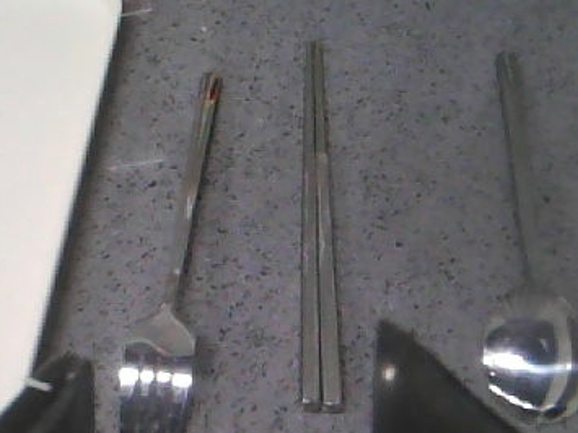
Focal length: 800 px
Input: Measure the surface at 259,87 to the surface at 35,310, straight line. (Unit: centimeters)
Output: 14.9
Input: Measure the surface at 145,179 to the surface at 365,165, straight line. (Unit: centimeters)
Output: 9.3
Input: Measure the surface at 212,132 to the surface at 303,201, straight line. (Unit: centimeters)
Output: 5.4
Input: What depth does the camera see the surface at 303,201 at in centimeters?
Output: 32.7
